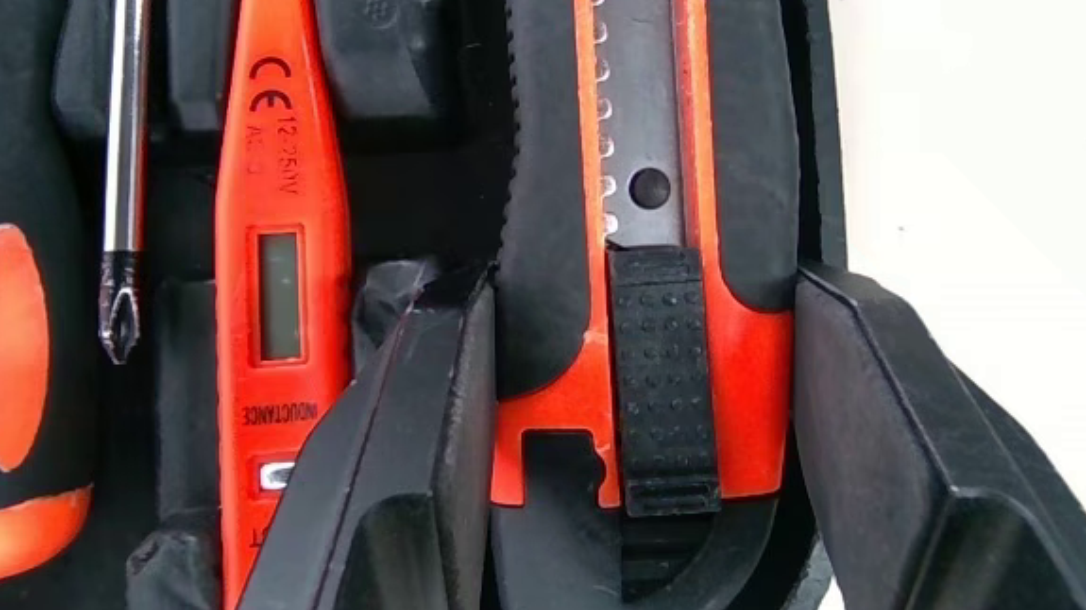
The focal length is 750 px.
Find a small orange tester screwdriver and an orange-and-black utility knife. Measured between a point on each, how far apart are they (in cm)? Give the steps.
Small orange tester screwdriver: at (282, 191), depth ≈ 10.0 cm
Orange-and-black utility knife: at (646, 267), depth ≈ 9.6 cm
Difference across the image ≈ 4.9 cm
Depth difference = 10.0 - 9.6 = 0.4 cm
Distance = √(difference across the image² + depth difference²) = √(4.9² + 0.4²) = 4.9 cm
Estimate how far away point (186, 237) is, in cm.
10.8
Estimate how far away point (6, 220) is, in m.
0.097
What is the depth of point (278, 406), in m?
0.096
